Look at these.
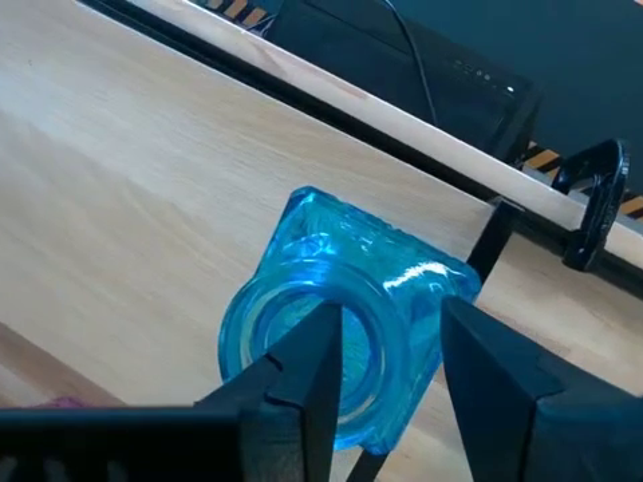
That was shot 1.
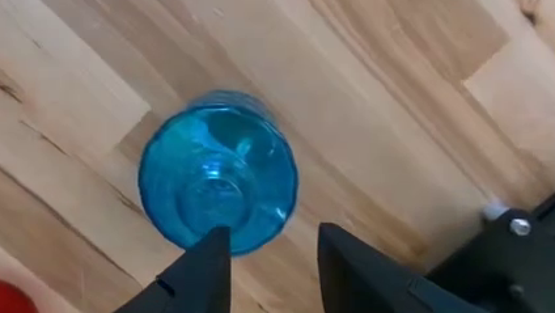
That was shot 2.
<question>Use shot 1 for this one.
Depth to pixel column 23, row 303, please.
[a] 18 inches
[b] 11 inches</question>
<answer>b</answer>
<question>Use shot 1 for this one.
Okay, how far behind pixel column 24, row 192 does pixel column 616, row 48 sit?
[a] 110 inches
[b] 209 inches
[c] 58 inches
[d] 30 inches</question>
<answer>d</answer>
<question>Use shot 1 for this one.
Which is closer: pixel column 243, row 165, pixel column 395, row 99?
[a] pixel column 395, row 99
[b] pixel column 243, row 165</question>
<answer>b</answer>
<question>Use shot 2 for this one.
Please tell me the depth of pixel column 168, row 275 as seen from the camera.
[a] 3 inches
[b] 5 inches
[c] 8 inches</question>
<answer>a</answer>
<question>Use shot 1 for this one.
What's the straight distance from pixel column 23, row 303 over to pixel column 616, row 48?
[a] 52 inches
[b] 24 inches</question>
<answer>a</answer>
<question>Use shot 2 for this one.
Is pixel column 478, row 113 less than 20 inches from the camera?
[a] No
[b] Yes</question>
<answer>b</answer>
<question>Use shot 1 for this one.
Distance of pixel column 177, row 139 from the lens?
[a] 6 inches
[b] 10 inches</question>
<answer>b</answer>
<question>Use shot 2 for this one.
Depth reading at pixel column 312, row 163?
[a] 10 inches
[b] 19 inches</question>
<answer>a</answer>
